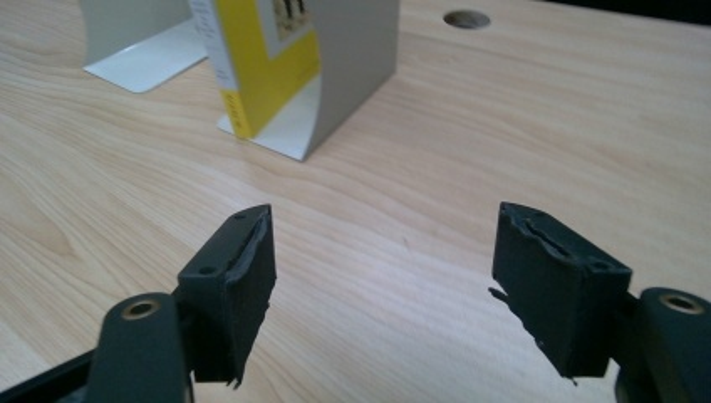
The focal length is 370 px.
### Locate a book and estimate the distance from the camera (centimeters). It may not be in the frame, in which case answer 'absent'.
(259, 57), 24.2 centimetres

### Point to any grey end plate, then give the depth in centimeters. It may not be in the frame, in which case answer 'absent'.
(352, 68), 25.4 centimetres

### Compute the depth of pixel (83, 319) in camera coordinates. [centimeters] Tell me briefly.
17.5 centimetres or so.

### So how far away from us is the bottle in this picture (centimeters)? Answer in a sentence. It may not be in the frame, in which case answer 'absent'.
absent

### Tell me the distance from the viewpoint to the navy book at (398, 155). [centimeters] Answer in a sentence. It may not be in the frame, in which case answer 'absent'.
absent

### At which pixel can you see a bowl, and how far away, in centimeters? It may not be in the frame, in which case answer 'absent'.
absent

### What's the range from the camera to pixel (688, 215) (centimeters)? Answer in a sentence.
It's about 20.9 centimetres away.

